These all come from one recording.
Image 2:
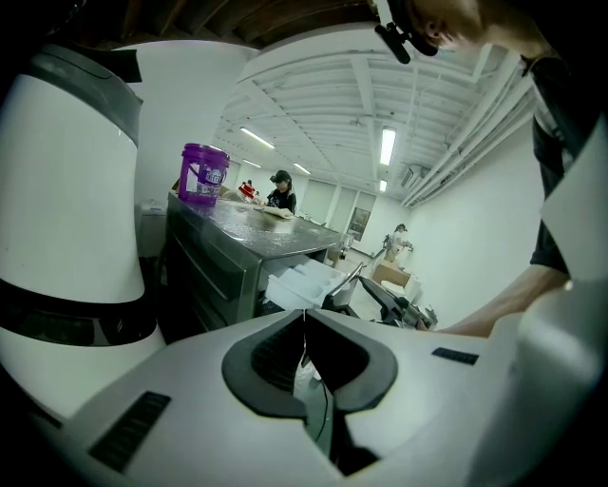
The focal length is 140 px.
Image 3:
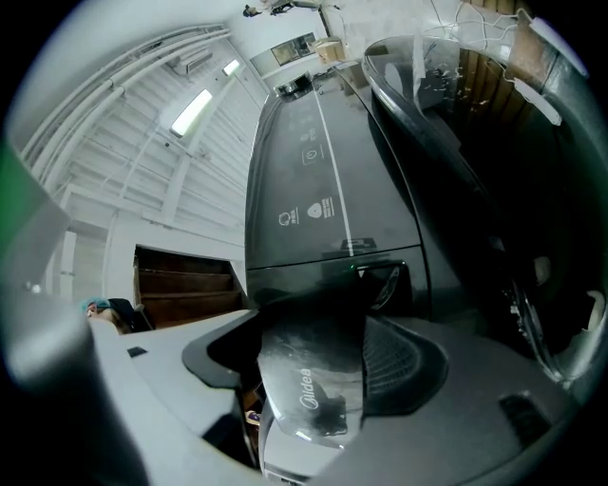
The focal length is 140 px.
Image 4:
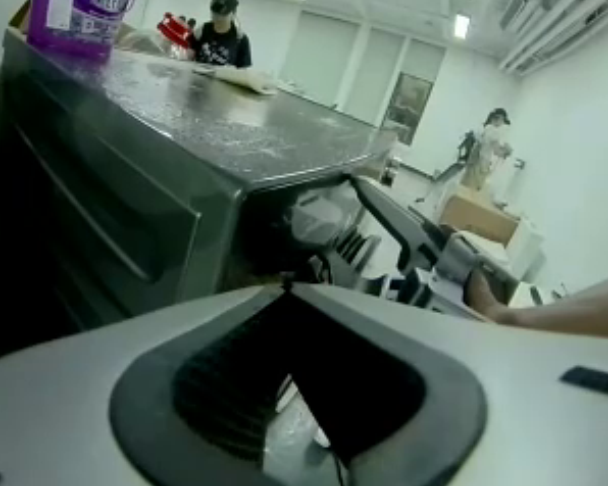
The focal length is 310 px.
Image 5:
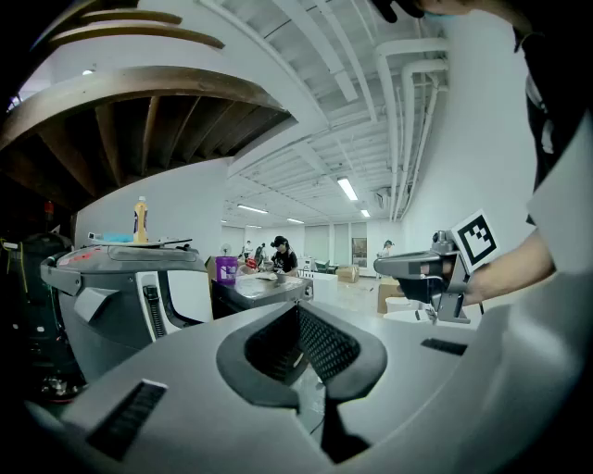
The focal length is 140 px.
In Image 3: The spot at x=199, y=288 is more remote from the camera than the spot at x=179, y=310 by 37.6 centimeters.
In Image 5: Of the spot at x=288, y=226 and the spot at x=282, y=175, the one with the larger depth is the spot at x=288, y=226.
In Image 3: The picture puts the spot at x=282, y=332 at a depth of 9.6 centimeters.
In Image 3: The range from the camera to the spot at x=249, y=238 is 11.2 centimeters.
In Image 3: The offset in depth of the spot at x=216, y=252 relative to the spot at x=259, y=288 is 153.0 centimeters.
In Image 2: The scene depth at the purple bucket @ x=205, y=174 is 36.2 centimeters.
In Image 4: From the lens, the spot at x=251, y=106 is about 36.6 centimeters away.
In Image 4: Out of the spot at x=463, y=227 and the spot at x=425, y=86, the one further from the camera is the spot at x=425, y=86.
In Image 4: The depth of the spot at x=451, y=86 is 410.5 centimeters.
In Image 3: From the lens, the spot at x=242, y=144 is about 268.1 centimeters away.
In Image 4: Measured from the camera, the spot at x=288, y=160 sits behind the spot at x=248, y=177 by 5.4 centimeters.
